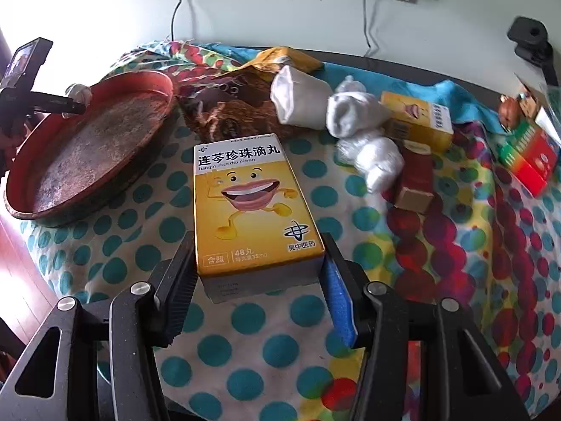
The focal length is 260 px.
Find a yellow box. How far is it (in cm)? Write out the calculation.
Position in the image: (257, 238)
Opposite edges: (195, 226), (306, 203)
Span in pixels = sqrt((306 - 195)^2 + (226 - 203)^2) = 113 px
Actual span: about 4.9 cm
Distance = focal length * actual span / span in pixels = 260 * 4.9 / 113 = 11.3 cm
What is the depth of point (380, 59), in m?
0.406
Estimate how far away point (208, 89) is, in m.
0.277
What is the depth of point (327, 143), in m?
0.275
